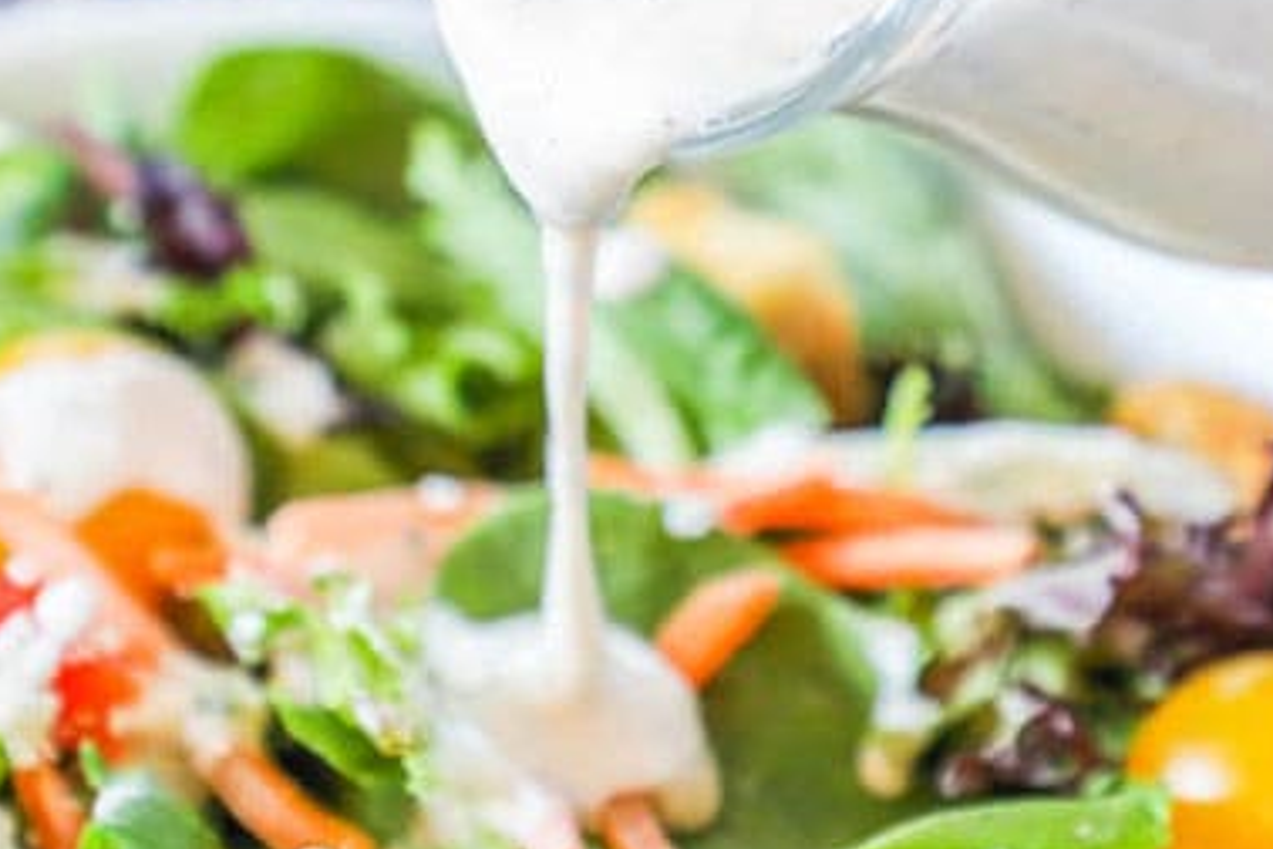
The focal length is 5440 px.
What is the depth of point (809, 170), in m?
0.492
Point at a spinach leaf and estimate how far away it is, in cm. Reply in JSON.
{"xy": [745, 705], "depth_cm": 42.3}
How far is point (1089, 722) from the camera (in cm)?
42.2
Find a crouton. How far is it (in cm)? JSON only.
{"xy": [769, 281], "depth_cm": 46.8}
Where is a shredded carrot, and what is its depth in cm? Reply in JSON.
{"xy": [782, 500], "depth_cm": 44.0}
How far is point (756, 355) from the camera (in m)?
0.458
